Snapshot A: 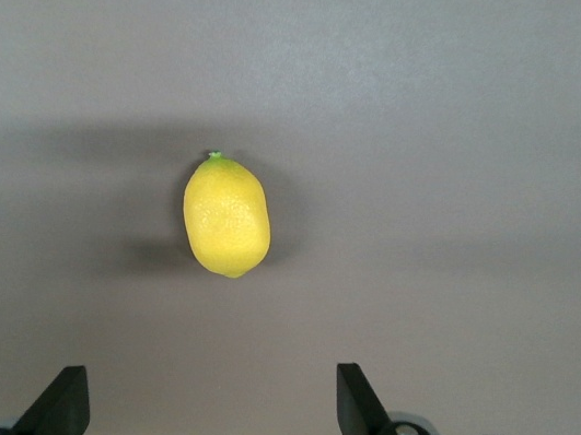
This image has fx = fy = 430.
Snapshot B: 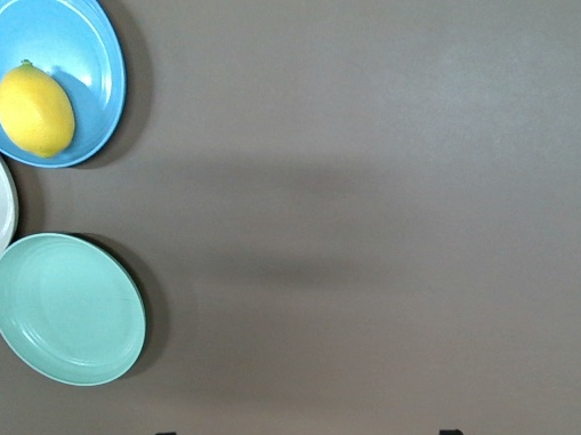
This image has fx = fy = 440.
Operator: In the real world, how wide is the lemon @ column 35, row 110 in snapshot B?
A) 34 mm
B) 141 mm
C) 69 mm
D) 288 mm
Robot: C)
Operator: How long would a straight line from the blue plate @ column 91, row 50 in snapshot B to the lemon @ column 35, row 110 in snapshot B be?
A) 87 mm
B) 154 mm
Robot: A)
